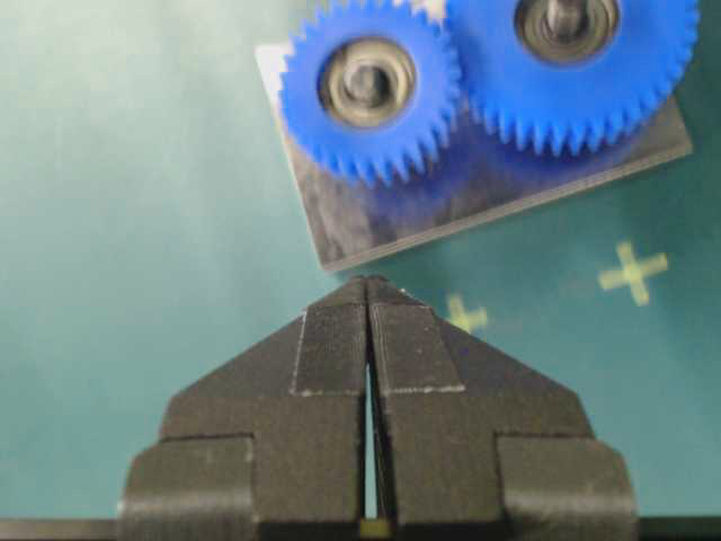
Input: Estimate the distance that separates the spot at pixel column 297, row 419 and the spot at pixel column 196, row 426. Give it in inches. Tell me briefly.
Output: Around 0.5 inches, point to point.
Input: Point to the plate, then give the depth in inches.
Output: column 451, row 215, 11.4 inches
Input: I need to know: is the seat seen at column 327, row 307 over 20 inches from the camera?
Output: I can't see the seat here.
Input: Where in the image do you see a small gear, and how far from the camera (in inches)?
Output: column 368, row 89, 9.7 inches
Input: Which is nearest the camera out of the spot at pixel column 495, row 72 and the spot at pixel column 460, row 481? Tell me briefly.
Output: Closer: the spot at pixel column 460, row 481
